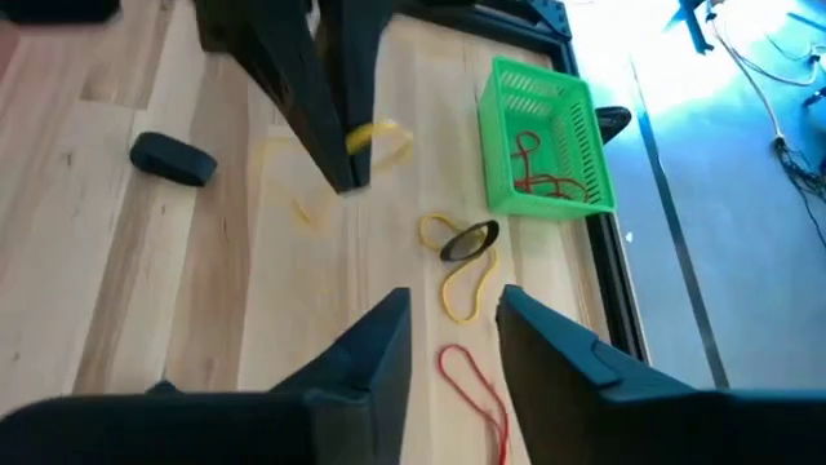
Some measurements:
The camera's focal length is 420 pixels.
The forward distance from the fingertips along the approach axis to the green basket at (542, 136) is 14.5 inches.
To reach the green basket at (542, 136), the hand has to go right.
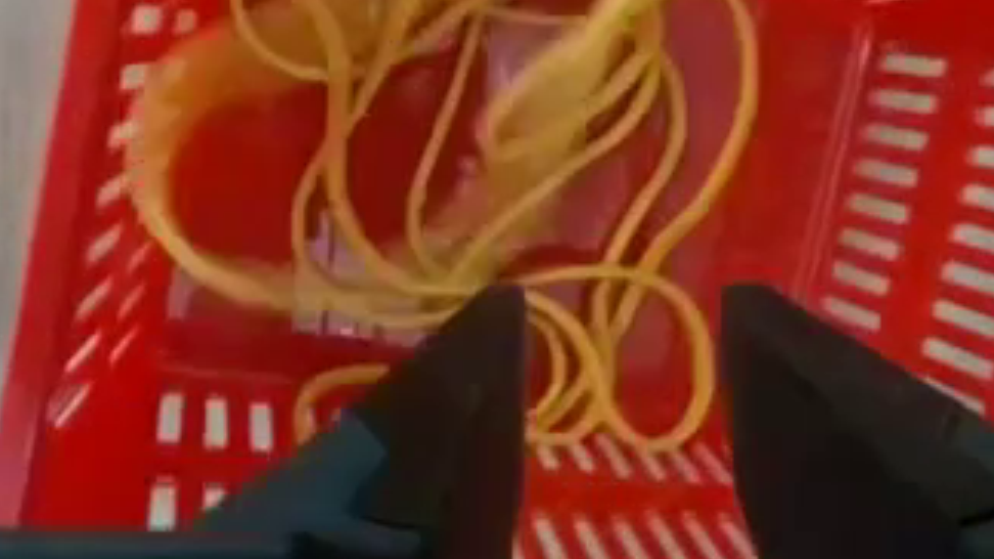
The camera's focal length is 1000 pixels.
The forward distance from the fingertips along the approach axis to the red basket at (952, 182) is 2.9 inches.
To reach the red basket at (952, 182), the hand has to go right.
